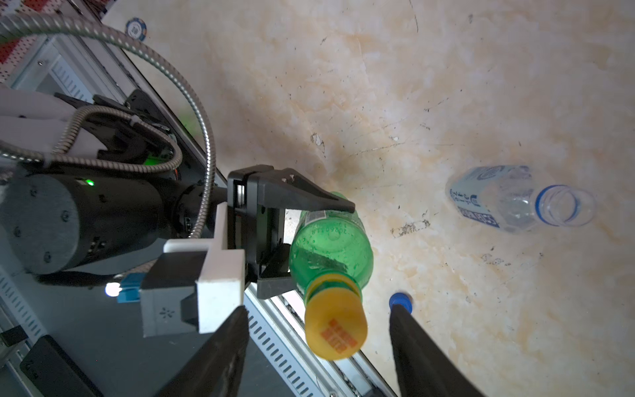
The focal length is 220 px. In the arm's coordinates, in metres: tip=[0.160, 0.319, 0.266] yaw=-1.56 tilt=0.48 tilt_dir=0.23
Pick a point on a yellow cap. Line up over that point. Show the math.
Yellow cap: pixel (335, 330)
Spot straight below the gripper: (321, 322)
Error right in the picture ≈ 0.007 m
Error up in the picture ≈ 0.000 m
Picture right, in the arm's axes = (cos(yaw), sin(yaw)) = (cos(-1.56), sin(-1.56)) = (0.011, -1.000)
Picture up, in the arm's axes = (-sin(yaw), cos(yaw)) = (1.000, 0.011)
Move = error right * picture right + error up * picture up = 0.007 * (0.011, -1.000) + 0.000 * (1.000, 0.011) = (0.000, -0.007) m
Goal = tip + move = (0.160, 0.319) + (0.000, -0.007) = (0.160, 0.312) m
Length of the move = sqrt(0.000^2 + (-0.007)^2) = 0.007 m
Lined up to begin with (within 0.02 m)? 0.007 < 0.02, so yes
